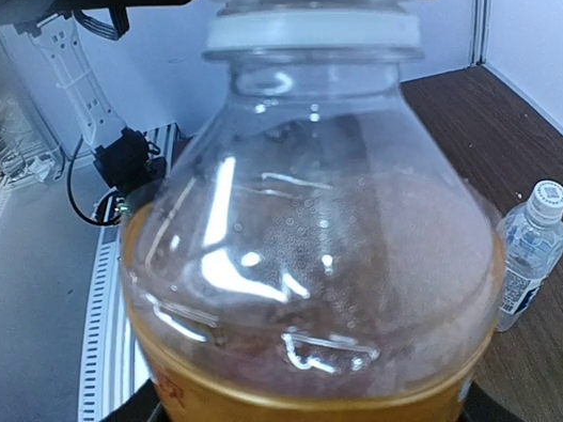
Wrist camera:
If an object at the centre and the bottle at (533, 230) were listed from right to left, would the bottle at (533, 230) be listed before or after the centre object?
before
If the white cap at (547, 203) gets towed away from the middle of the image, which side goes last, right or left?
left
If this photo were rotated 180 degrees, which side would the white cap at (547, 203) be on, right or left?
left
